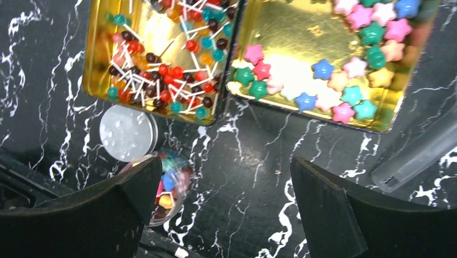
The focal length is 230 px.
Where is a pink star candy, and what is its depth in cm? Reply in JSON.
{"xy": [399, 28], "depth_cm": 23.8}
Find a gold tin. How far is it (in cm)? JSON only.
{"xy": [302, 34], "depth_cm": 26.8}
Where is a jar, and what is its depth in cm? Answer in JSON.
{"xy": [177, 169], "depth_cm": 28.2}
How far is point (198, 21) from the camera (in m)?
0.285
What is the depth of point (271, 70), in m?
0.276
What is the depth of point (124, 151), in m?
0.325
